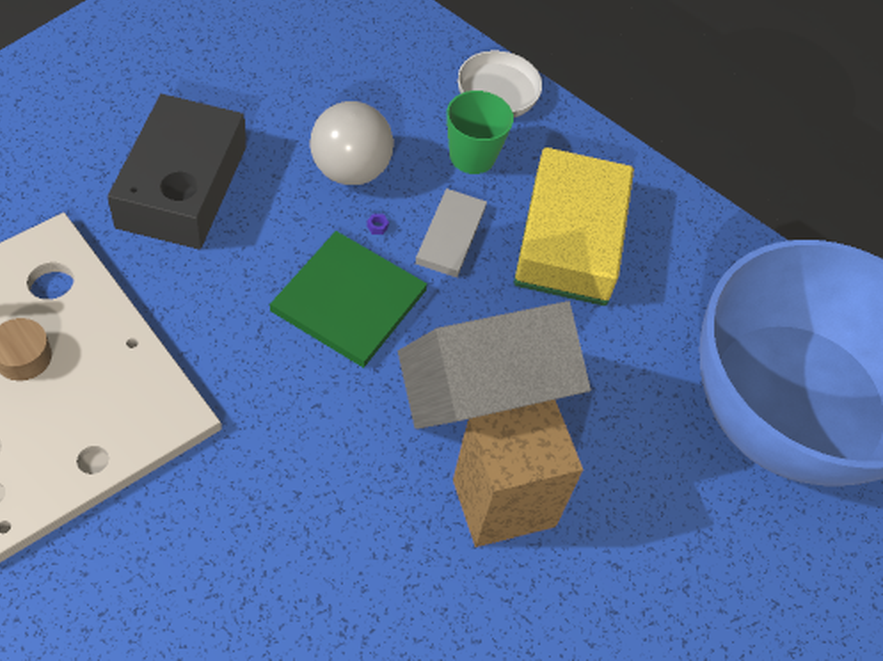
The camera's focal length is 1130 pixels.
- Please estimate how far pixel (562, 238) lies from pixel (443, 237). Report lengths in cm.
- approximately 8 cm
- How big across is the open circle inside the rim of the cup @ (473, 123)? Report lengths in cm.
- approximately 4 cm
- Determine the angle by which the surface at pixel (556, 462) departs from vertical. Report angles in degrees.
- approximately 90°
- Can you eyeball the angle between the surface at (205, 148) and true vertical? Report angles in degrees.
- approximately 90°
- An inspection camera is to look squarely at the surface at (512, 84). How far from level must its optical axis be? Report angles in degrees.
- approximately 90°
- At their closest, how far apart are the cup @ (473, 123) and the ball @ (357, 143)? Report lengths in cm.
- approximately 4 cm
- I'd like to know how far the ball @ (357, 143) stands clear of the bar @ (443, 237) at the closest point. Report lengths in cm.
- approximately 4 cm
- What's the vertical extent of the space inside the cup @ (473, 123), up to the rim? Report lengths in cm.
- approximately 4 cm
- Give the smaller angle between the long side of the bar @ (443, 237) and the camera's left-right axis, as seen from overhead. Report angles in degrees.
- approximately 71°
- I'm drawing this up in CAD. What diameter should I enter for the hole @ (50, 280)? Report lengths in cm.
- approximately 3 cm
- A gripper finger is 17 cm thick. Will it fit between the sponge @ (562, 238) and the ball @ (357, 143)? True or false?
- false
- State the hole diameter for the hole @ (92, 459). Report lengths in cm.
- approximately 2 cm
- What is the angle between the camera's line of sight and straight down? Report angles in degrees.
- approximately 33°
